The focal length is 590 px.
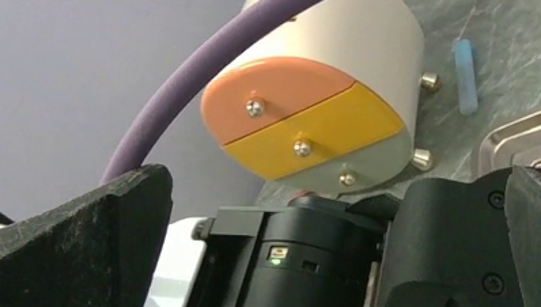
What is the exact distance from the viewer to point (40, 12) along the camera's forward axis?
0.804 m

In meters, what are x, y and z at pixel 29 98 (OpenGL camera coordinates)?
(-0.305, 0.073, -0.805)

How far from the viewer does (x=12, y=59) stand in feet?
2.599

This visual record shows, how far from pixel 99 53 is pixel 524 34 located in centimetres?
56.7

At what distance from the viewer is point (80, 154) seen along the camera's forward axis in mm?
842

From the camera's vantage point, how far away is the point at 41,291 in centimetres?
9.9

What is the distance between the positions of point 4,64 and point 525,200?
2.547 feet

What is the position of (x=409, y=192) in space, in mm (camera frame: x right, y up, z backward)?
(45, -13, -189)

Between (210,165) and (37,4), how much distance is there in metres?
0.324

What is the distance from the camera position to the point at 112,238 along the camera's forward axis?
124 millimetres

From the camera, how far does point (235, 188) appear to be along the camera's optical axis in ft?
3.132

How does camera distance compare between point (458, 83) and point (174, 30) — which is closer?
point (458, 83)

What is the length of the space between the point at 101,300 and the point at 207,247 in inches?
5.66

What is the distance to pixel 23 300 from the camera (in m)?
0.094

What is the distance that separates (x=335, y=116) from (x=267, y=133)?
0.091 meters

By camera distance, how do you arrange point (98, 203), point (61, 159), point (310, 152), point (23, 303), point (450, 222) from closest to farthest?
1. point (23, 303)
2. point (98, 203)
3. point (450, 222)
4. point (310, 152)
5. point (61, 159)

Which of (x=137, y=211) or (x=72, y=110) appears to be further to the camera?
(x=72, y=110)

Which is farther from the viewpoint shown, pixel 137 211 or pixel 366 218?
pixel 366 218

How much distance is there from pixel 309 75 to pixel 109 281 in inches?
19.00

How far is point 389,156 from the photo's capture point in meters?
0.667

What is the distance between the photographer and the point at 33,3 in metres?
0.800

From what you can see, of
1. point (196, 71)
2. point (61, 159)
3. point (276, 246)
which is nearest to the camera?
point (196, 71)

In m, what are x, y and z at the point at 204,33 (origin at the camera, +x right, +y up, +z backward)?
(-0.099, 0.186, -0.920)
